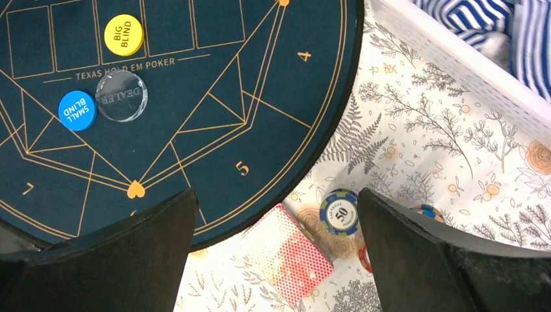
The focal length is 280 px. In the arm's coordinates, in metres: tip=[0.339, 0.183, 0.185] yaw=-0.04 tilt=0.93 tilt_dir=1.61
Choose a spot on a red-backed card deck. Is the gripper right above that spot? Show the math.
Red-backed card deck: at (288, 259)
Spot straight below the gripper: (295, 182)
Offset right in the image ≈ -0.007 m
Offset up in the image ≈ -0.083 m
Image right, in the arm's axes = (cos(yaw), sin(yaw)) = (cos(-0.04), sin(-0.04)) = (0.999, -0.040)
Image up, in the arm's axes = (-sin(yaw), cos(yaw)) = (0.040, 0.999)
Move = offset right × image right + offset up × image up = -0.007 × (0.999, -0.040) + (-0.083) × (0.040, 0.999) = (-0.010, -0.083) m
Goal = tip + move = (0.339, 0.183) + (-0.010, -0.083) = (0.329, 0.100) m
Distance to move = √((-0.010)² + (-0.083)²) = 0.084 m
Lined up (within 0.02 m)? 0.084 ≥ 0.02, so no
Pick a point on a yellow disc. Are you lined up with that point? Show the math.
Yellow disc: at (123, 35)
Spot straight below the gripper: (295, 182)
Offset right in the image ≈ -0.211 m
Offset up in the image ≈ 0.182 m
Image right, in the arm's axes = (cos(yaw), sin(yaw)) = (cos(-0.04), sin(-0.04)) = (0.999, -0.040)
Image up, in the arm's axes = (-sin(yaw), cos(yaw)) = (0.040, 0.999)
Move = offset right × image right + offset up × image up = -0.211 × (0.999, -0.040) + 0.182 × (0.040, 0.999) = (-0.204, 0.190) m
Goal = tip + move = (0.339, 0.183) + (-0.204, 0.190) = (0.135, 0.373) m
Distance to move = √((-0.204)² + 0.190²) = 0.279 m
Lined up (within 0.02 m)? 0.279 ≥ 0.02, so no
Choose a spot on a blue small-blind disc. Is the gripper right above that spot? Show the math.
Blue small-blind disc: at (77, 110)
Spot straight below the gripper: (295, 182)
Offset right in the image ≈ -0.271 m
Offset up in the image ≈ 0.089 m
Image right, in the arm's axes = (cos(yaw), sin(yaw)) = (cos(-0.04), sin(-0.04)) = (0.999, -0.040)
Image up, in the arm's axes = (-sin(yaw), cos(yaw)) = (0.040, 0.999)
Move = offset right × image right + offset up × image up = -0.271 × (0.999, -0.040) + 0.089 × (0.040, 0.999) = (-0.267, 0.100) m
Goal = tip + move = (0.339, 0.183) + (-0.267, 0.100) = (0.072, 0.283) m
Distance to move = √((-0.267)² + 0.100²) = 0.285 m
Lined up (within 0.02 m)? 0.285 ≥ 0.02, so no
